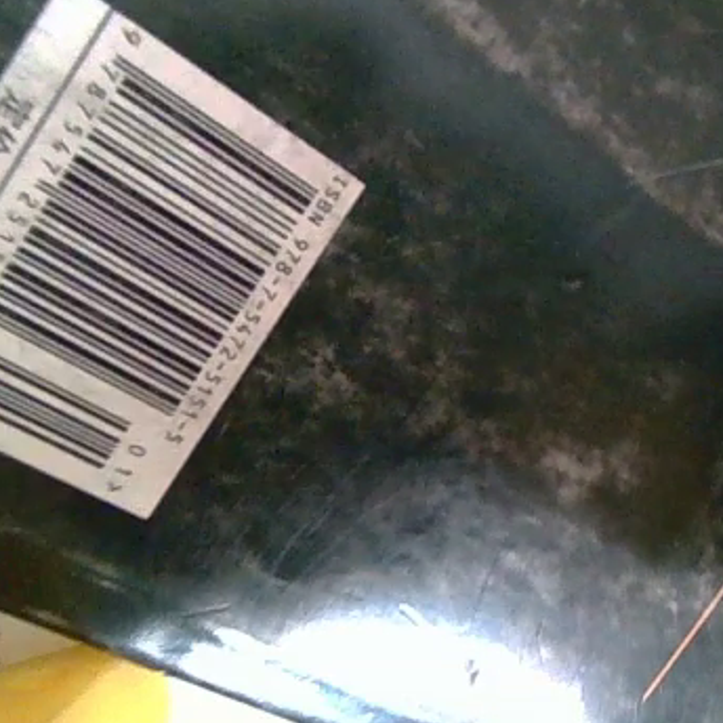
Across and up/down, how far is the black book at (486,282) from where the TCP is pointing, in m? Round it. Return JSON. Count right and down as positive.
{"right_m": 0.00, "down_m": -0.04}
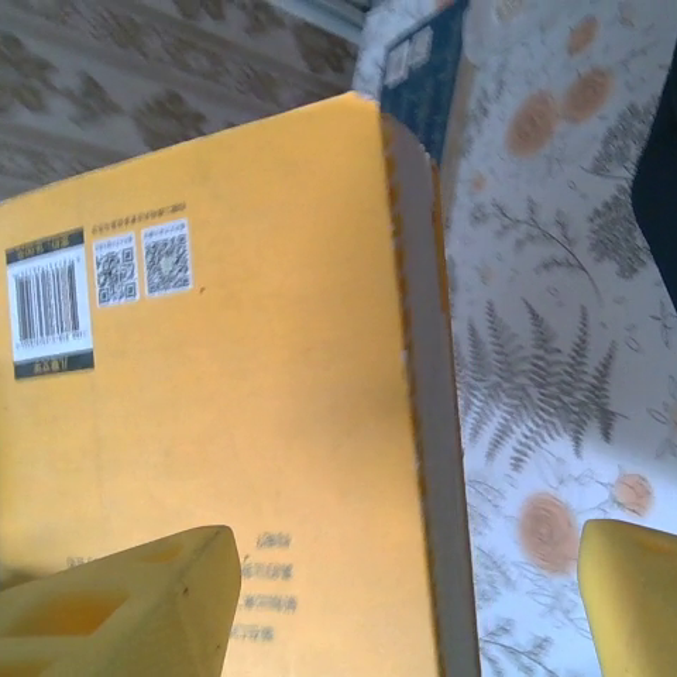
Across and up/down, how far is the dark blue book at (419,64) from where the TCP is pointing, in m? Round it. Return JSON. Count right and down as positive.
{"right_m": 0.02, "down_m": -0.08}
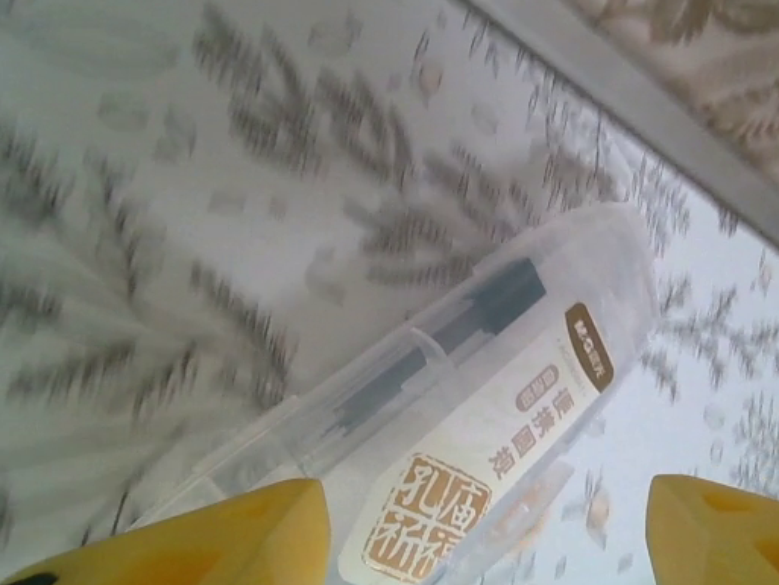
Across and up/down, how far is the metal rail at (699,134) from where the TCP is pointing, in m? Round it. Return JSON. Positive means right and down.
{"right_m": 0.08, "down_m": -0.03}
